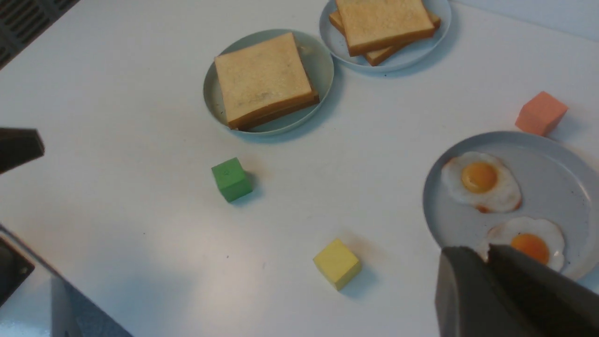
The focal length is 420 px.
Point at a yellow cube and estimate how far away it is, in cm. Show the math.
Location: (338, 263)
Opposite edges: (323, 249), (351, 279)
Size in pixels = √((351 − 323)² + (279 − 249)²) = 41 px
True size ≈ 4.3 cm
Depth = focal length × true size / size in pixels = 420 × 4.3 / 41 = 44.0 cm
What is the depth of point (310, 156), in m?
0.55
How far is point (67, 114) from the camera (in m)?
0.67
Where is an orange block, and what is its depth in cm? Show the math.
Location: (544, 110)
Opposite edges: (524, 104), (556, 126)
Size in pixels = √((556 − 524)² + (126 − 104)²) = 39 px
True size ≈ 4.2 cm
Depth = focal length × true size / size in pixels = 420 × 4.2 / 39 = 45.2 cm
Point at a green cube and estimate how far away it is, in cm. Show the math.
Location: (234, 184)
Opposite edges: (223, 163), (240, 197)
Size in pixels = √((240 − 223)² + (197 − 163)²) = 38 px
True size ≈ 4.7 cm
Depth = focal length × true size / size in pixels = 420 × 4.7 / 38 = 51.9 cm
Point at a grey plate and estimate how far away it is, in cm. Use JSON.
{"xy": [556, 178], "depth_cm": 47.1}
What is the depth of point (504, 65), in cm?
56.5
